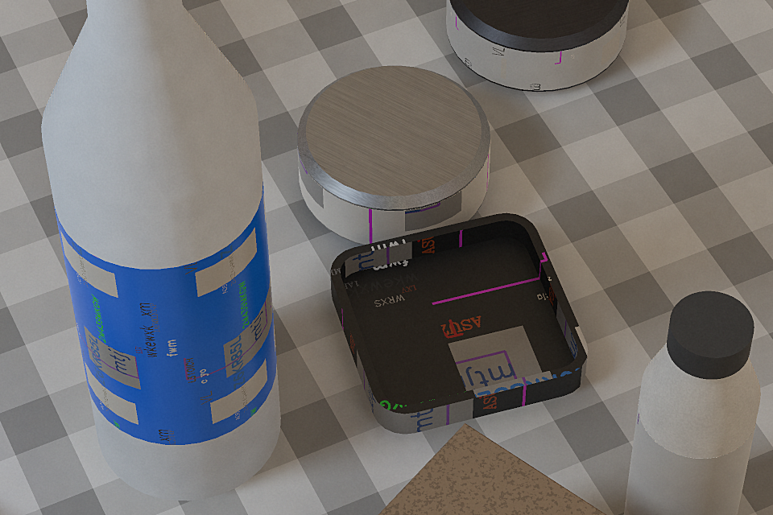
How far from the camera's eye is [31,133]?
3.465 feet

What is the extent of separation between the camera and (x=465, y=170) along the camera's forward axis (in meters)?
0.994

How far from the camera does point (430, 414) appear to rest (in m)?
0.943

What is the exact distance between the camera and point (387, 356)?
0.971 metres

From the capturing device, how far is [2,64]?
1.084 m

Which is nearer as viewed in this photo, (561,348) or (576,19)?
(561,348)

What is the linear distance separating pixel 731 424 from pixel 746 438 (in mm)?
17

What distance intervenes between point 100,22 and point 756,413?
0.282 meters

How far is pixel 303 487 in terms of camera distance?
0.934 m

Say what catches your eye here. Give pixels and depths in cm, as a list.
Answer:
- can [393,154]: 100.0 cm

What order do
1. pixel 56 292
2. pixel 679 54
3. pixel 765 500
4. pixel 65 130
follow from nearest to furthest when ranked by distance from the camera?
pixel 65 130 → pixel 765 500 → pixel 56 292 → pixel 679 54

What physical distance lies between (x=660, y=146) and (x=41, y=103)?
11.26 inches

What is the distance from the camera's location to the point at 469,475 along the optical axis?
849mm

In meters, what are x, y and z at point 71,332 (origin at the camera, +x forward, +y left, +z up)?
(0.984, 0.135, -0.032)

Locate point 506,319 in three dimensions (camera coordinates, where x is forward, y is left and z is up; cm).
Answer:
(98.3, -5.1, -2.7)

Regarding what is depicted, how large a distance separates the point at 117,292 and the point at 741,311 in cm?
22.4

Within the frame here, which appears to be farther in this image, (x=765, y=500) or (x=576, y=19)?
(x=576, y=19)

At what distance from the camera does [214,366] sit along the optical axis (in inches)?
34.10
